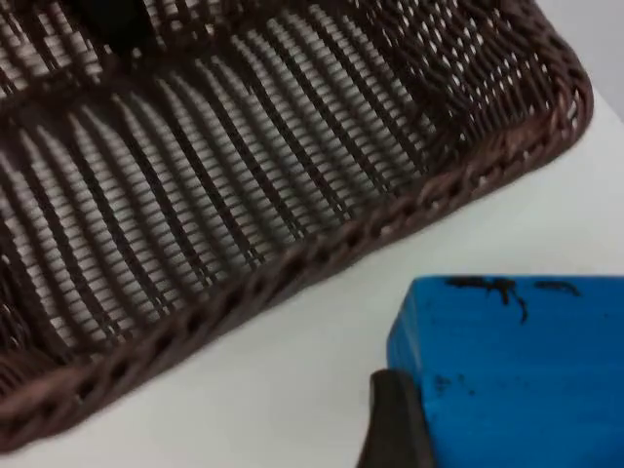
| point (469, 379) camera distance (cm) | 9.4 |
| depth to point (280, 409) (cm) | 45.2 |
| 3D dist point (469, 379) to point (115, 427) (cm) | 39.3 |
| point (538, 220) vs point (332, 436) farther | point (538, 220) |
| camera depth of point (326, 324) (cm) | 48.5 |
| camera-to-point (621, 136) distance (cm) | 61.0 |
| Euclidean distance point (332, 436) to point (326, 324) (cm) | 8.8 |
